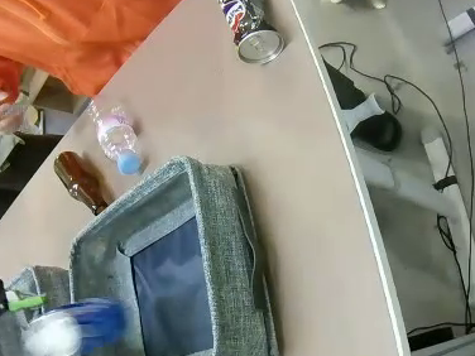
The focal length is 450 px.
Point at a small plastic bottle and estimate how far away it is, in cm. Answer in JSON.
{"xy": [115, 129], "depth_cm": 65.2}
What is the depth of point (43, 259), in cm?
93.8
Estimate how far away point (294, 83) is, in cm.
45.4
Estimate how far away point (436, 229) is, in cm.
112.7
